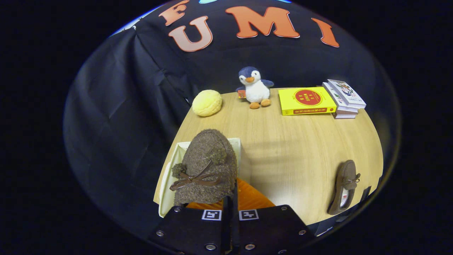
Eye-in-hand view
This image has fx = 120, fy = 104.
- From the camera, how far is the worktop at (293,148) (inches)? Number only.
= 14.7
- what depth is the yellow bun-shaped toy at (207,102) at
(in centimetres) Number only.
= 54.4
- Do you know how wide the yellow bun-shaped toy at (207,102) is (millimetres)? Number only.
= 153
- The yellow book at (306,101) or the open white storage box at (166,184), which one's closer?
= open white storage box
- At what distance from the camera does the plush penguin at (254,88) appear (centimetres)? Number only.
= 49.9
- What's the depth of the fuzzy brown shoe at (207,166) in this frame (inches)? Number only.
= 4.7
